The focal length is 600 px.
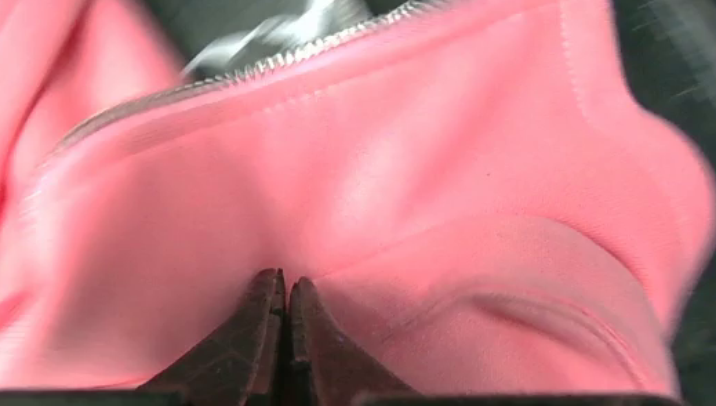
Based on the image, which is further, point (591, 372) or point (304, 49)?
point (304, 49)

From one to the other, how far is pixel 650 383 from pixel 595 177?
0.05 meters

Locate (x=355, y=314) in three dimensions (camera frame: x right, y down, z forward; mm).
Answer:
(-1, 26, 142)

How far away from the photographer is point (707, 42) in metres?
0.17

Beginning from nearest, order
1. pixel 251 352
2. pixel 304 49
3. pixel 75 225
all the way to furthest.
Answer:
pixel 251 352
pixel 75 225
pixel 304 49

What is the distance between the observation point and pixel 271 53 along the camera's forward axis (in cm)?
16.5

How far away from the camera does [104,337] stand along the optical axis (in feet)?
0.44

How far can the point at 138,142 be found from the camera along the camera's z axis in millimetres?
138

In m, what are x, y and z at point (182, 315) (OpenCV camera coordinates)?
(-0.042, 0.027, 0.139)

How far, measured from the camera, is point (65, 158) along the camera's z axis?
137 mm

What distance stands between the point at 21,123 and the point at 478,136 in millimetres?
120

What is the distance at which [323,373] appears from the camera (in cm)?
8.3

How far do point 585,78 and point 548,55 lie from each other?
0.038 ft

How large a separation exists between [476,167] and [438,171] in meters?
0.01

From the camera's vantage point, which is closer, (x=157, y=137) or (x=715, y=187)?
(x=157, y=137)

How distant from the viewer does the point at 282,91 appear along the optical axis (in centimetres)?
14.3

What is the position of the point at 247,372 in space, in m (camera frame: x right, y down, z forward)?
(-0.016, 0.024, 0.083)

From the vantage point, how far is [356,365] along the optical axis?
87 millimetres

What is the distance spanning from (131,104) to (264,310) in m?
0.07

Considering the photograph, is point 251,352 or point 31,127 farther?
point 31,127

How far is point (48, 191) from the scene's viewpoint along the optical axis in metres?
0.14

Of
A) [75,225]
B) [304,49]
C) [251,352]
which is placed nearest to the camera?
[251,352]

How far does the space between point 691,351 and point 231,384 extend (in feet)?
0.48
